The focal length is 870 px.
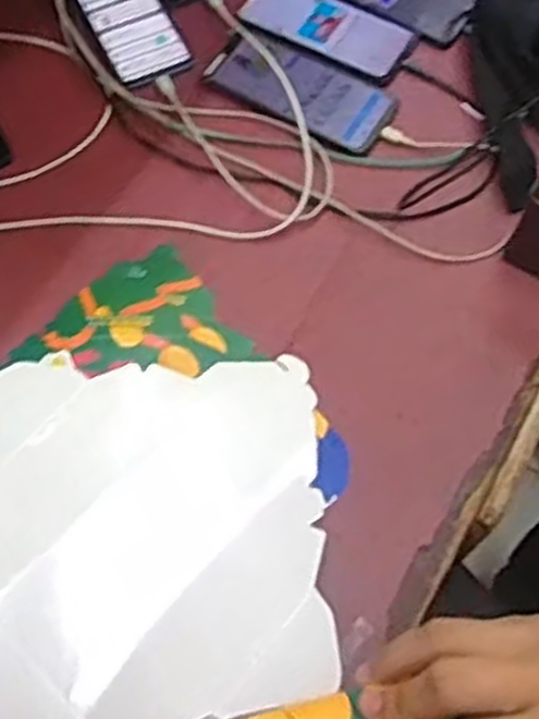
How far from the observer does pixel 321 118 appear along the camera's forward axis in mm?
771

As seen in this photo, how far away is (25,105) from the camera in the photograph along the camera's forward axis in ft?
2.481

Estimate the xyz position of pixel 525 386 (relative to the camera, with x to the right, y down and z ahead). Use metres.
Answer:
(0.193, 0.018, 0.686)

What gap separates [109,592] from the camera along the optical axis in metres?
0.615

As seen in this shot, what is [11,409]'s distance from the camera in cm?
62.2

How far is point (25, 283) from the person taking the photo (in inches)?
26.89

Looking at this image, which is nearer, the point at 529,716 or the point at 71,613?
the point at 529,716

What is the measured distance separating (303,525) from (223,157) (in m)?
0.314

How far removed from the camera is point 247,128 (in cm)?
76.0

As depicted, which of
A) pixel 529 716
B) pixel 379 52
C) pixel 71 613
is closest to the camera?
pixel 529 716

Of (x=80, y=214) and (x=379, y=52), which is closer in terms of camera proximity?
(x=80, y=214)

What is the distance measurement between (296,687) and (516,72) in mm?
556

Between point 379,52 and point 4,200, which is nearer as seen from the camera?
point 4,200

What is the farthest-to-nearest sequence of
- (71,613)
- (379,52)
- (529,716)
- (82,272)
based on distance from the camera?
(379,52), (82,272), (71,613), (529,716)

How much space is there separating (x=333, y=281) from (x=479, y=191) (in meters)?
0.160

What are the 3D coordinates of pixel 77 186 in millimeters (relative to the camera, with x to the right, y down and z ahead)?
(-162, -146, 714)

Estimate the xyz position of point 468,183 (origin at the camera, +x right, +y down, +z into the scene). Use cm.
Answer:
(17.1, -15.2, 74.9)

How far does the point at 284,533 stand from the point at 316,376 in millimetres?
120

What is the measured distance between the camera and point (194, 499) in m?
0.641

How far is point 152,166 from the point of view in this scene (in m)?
0.728

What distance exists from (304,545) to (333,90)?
41.0cm

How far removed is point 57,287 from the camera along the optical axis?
691mm

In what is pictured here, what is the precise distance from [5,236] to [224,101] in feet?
0.781
